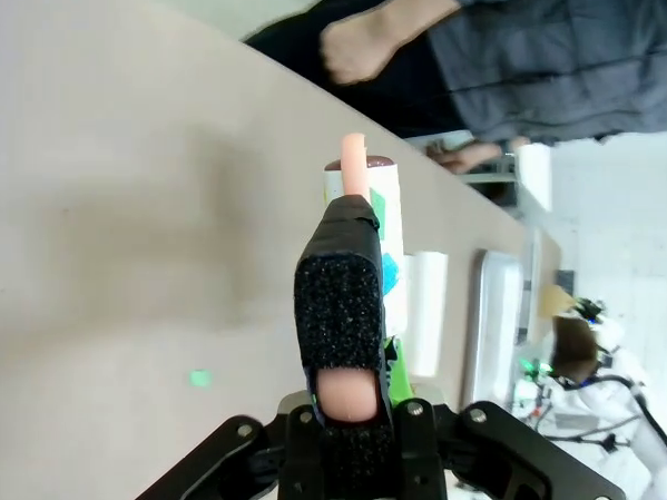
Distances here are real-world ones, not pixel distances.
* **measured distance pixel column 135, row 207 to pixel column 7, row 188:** 3.1 in.
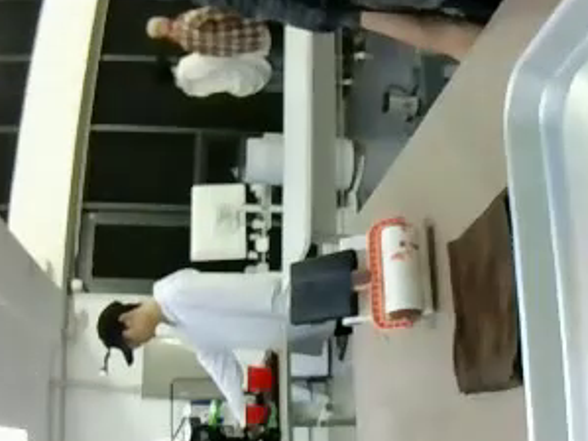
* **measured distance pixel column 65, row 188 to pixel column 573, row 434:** 241.9 in.
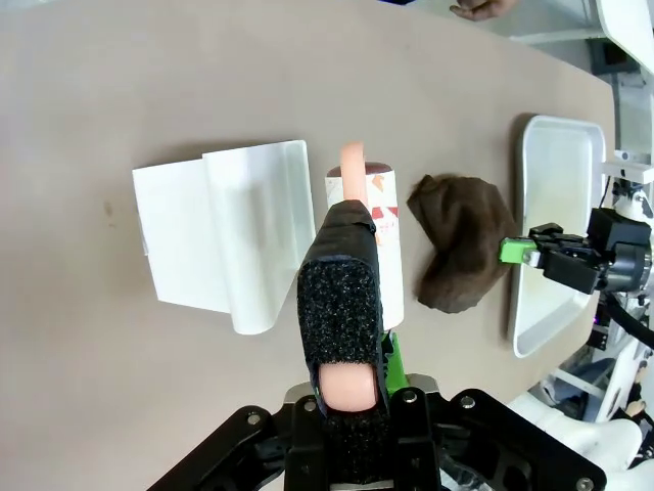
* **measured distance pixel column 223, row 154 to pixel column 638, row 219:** 15.4 in.
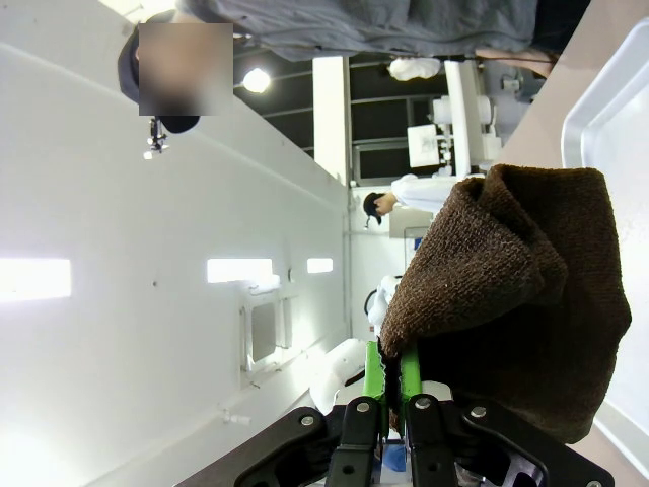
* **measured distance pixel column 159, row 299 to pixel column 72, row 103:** 48.2 in.
